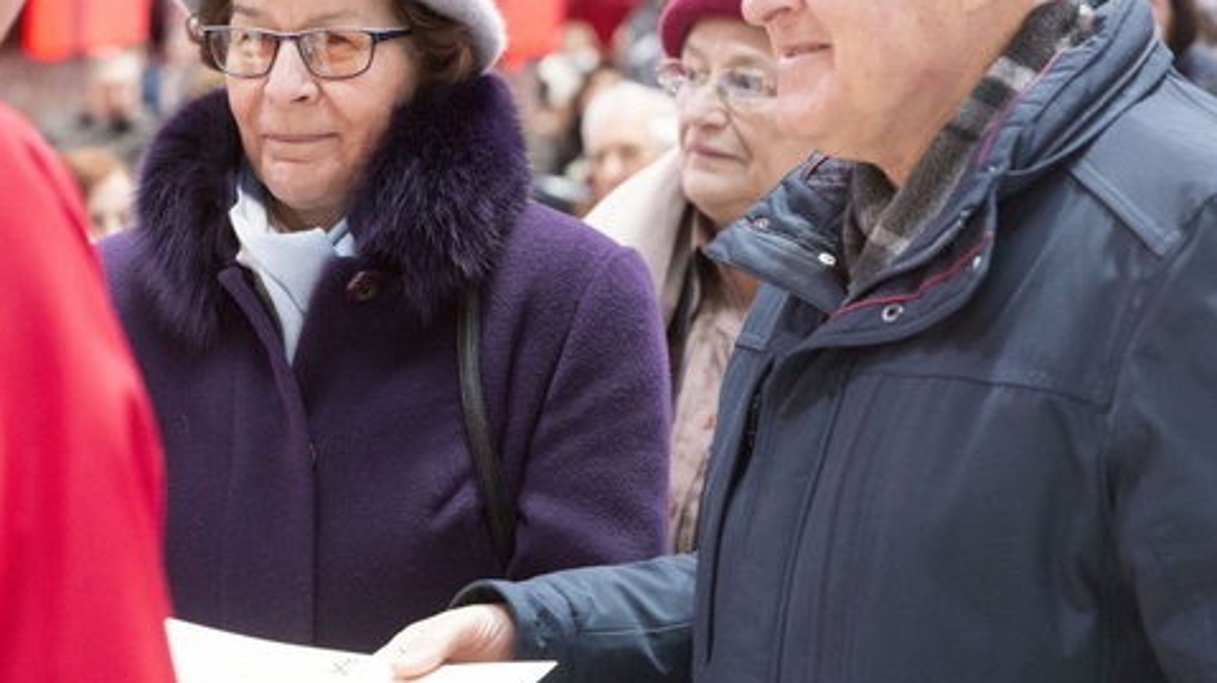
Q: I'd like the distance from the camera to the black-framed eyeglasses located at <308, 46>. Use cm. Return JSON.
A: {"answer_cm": 221.0}
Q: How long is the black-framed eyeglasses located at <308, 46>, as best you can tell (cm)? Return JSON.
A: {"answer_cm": 13.4}
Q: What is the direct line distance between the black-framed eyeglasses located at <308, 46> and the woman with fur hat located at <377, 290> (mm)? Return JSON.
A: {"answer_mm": 170}
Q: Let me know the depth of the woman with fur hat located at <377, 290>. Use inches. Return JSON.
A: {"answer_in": 85.1}
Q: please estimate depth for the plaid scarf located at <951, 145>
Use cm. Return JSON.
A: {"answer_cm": 182.3}
